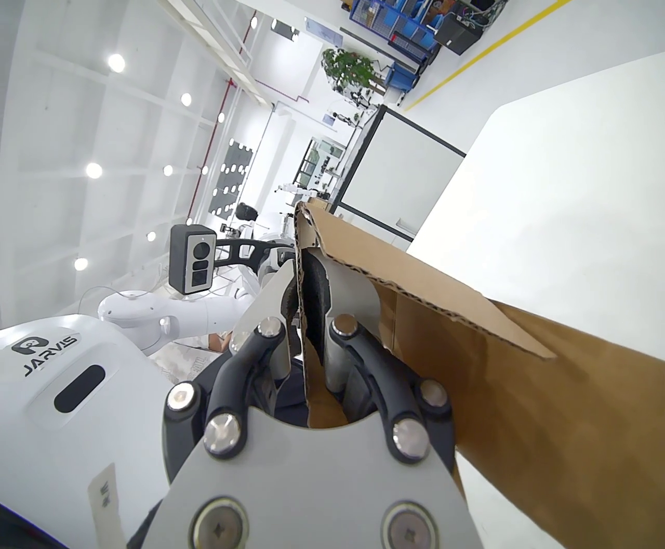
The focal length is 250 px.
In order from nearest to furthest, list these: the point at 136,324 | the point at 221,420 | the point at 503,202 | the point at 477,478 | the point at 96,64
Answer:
the point at 221,420 < the point at 477,478 < the point at 503,202 < the point at 136,324 < the point at 96,64

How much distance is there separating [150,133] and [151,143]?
0.528ft

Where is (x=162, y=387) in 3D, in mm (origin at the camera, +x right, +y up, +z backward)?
(-242, -178, -364)

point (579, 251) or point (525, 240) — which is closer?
point (579, 251)

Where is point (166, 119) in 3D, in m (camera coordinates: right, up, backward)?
(-2.908, 2.709, -4.423)

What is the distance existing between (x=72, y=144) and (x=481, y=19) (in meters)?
5.30

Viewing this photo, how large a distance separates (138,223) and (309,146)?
4316mm

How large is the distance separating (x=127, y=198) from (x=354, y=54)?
16.421 feet

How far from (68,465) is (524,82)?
101.72 inches

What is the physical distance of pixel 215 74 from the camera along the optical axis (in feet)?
17.21

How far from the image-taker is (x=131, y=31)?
3.17 meters

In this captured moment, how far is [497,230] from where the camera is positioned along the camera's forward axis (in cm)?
42.6

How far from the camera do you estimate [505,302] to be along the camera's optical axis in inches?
13.88

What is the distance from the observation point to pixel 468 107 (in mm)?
2286

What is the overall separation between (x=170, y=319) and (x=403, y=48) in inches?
222.25

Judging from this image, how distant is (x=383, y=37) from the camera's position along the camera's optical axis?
4.13m

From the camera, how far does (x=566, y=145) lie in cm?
34.9

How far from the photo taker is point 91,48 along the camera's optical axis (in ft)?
9.11

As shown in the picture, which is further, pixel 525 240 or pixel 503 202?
pixel 503 202

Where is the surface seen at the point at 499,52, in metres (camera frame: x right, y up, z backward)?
(1.596, 1.977, -2.105)

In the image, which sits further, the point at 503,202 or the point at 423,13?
the point at 423,13

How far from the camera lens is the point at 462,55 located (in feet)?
9.81

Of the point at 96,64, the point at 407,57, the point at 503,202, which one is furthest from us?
the point at 407,57
